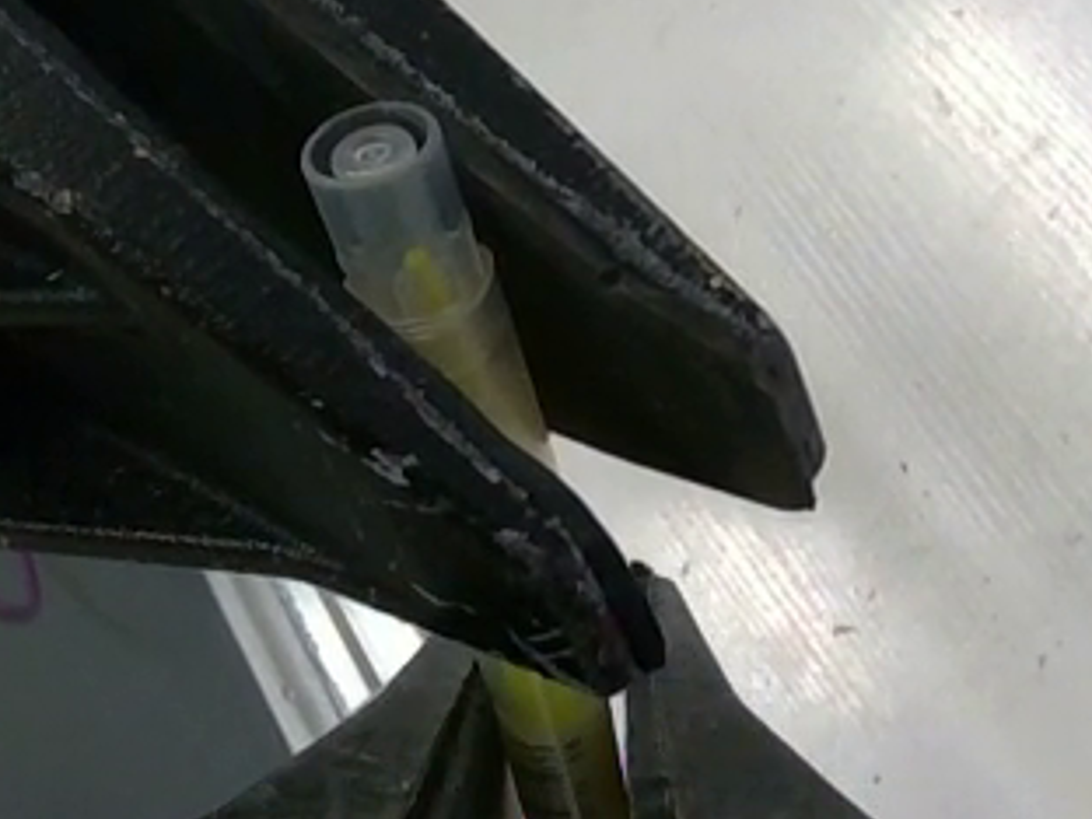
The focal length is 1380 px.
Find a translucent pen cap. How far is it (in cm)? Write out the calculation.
Location: (376, 162)
Opposite edges: (356, 111), (438, 316)
Size in pixels = √((438 − 356)² + (316 − 111)²) = 221 px
True size ≈ 1.4 cm
Depth = focal length × true size ÷ size in pixels = 1380 × 1.4 ÷ 221 = 8.7 cm
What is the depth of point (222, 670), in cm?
54.2
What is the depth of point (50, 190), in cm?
7.9
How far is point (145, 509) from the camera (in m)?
0.111
